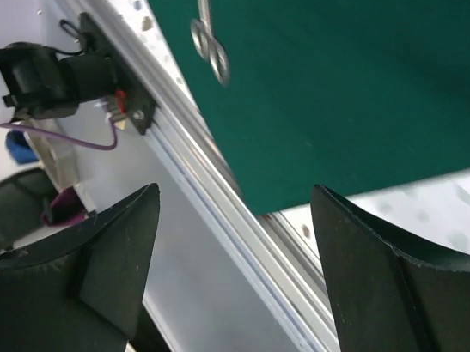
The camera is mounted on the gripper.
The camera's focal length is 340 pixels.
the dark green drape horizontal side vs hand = Right.
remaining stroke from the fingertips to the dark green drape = 0.10 m.
